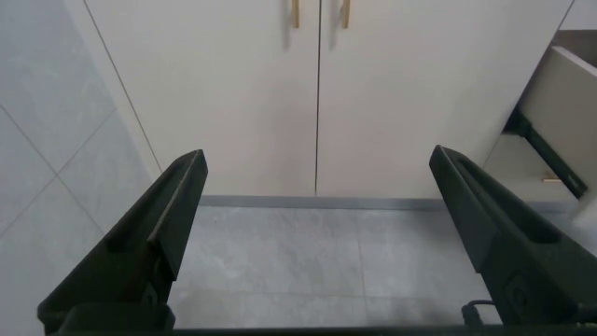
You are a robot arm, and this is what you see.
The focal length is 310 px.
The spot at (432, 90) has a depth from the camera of 59 cm.
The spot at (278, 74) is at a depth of 59 cm.
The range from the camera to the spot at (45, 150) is 48 cm.
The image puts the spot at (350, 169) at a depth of 76 cm.
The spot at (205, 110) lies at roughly 65 cm from the camera.
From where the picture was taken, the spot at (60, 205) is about 51 cm away.
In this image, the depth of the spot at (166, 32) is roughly 54 cm.
